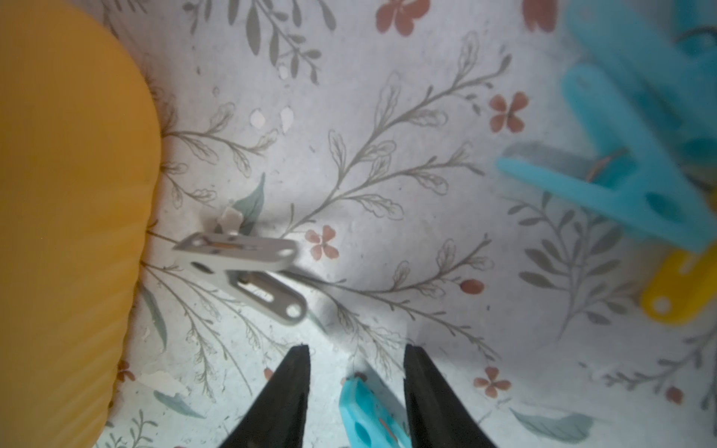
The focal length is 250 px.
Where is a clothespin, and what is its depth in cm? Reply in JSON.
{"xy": [232, 262], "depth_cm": 9.5}
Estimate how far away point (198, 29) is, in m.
0.093
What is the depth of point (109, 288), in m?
0.099
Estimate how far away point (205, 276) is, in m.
0.105
